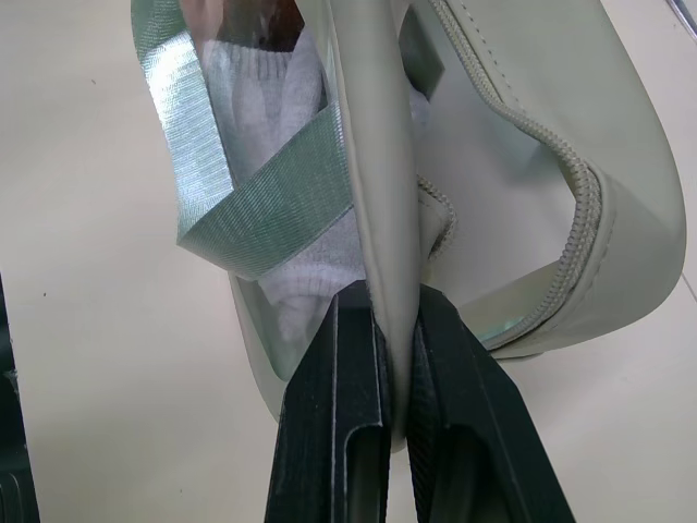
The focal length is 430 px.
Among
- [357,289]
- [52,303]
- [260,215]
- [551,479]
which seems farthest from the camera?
[52,303]

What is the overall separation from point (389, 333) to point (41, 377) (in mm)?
187

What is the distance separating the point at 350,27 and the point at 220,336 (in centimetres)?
16.1

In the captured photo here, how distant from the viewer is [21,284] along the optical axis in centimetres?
19.6

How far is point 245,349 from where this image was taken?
0.672ft

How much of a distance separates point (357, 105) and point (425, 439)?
0.055 m

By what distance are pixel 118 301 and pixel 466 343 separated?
0.608 feet

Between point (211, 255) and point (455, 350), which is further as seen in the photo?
point (211, 255)

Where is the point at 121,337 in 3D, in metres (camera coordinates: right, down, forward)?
(-0.103, 0.035, 0.198)

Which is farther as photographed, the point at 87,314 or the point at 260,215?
the point at 87,314

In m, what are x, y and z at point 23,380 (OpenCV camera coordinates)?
(-0.139, 0.052, 0.185)

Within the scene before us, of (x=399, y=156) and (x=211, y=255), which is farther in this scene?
(x=211, y=255)

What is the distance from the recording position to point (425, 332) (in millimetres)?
68

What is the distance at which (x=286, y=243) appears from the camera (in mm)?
122

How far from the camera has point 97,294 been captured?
0.662 ft

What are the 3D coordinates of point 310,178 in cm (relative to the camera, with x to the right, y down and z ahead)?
(-0.7, -1.9, 9.9)

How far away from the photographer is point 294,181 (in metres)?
0.104

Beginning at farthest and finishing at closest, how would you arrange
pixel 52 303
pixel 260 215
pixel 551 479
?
pixel 52 303, pixel 260 215, pixel 551 479

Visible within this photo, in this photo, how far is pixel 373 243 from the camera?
0.070m

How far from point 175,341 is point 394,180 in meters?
0.164

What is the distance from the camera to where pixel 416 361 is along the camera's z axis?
0.224ft

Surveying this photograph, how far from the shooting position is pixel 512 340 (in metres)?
0.099

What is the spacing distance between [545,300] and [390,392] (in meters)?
0.040
